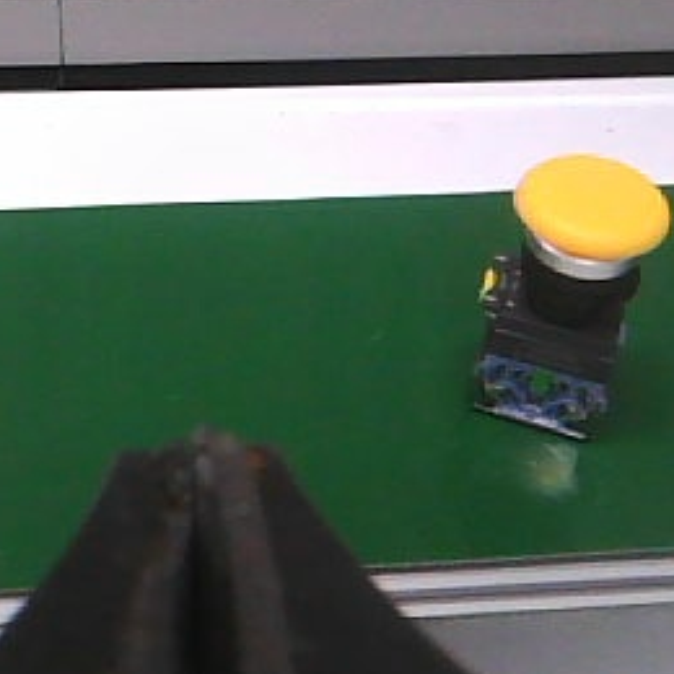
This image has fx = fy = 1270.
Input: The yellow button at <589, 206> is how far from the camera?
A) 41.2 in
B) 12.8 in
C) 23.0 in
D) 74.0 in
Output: B)
